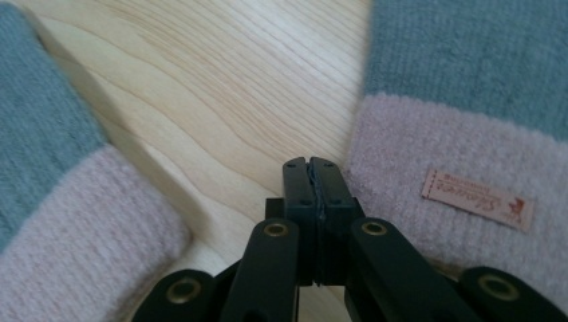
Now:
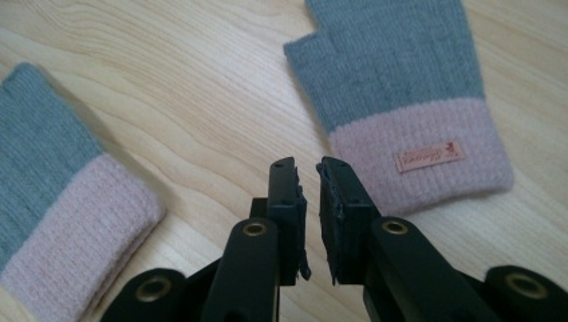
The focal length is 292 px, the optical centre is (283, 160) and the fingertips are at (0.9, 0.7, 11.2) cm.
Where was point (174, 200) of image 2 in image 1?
[203, 220]
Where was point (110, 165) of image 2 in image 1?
[114, 166]
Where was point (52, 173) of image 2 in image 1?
[34, 168]
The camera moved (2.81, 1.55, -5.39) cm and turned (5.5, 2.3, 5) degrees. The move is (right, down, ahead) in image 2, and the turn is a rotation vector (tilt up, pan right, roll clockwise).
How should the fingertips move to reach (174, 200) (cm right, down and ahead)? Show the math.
In image 1: (203, 220)
Lens distortion: small
With the camera's turn undone = (203, 220) rotated by (-5.5, -2.3, -5) degrees = (195, 258)
Parallax in y = 258 − 200 = 58 px
Pixels from centre = 258 − 160 = 98 px
Depth = (focal length × move down − pixels from centre × move ahead) ÷ parallax = (292 × 1.55 − 98 × (-5.39)) ÷ 58 = (452.6 − (-528.22)) ÷ 58 = 980.82 ÷ 58 = 16.9 cm
Right of the camera = (x − centre x) × depth ÷ focal length = (174 − 283) × 16.9 ÷ 292 = -6.3 cm
Down from the camera = (y − centre y) × depth ÷ focal length = (200 − 160) × 16.9 ÷ 292 = 2.3 cm
Offset = (right, down, depth) − fingertips = (-6.3, 2.3, 16.9) − (0.9, 0.7, 11.2) = (-7.2, 1.6, 5.7) cm
If I closed now, would that point be between the fingertips? no
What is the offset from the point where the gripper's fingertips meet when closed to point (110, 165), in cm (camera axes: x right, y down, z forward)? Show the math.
In image 1: (114, 166)
Lens distortion: small
With the camera's turn undone = (114, 166) rotated by (-5.5, -2.3, -5) degrees = (99, 210)
Parallax in y = 210 − 165 = 45 px
Pixels from centre = 210 − 160 = 50 px
Depth = (focal length × move down − pixels from centre × move ahead) ÷ parallax = (292 × 1.55 − 50 × (-5.39)) ÷ 45 = (452.6 − (-269.5)) ÷ 45 = 722.1 ÷ 45 = 16.0 cm
Right of the camera = (x − centre x) × depth ÷ focal length = (110 − 283) × 16.0 ÷ 292 = -9.5 cm
Down from the camera = (y − centre y) × depth ÷ focal length = (165 − 160) × 16.0 ÷ 292 = 0.3 cm
Offset = (right, down, depth) − fingertips = (-9.5, 0.3, 16.0) − (0.9, 0.7, 11.2) = (-10.4, -0.4, 4.8) cm
If I closed now, would that point be between the fingertips? no
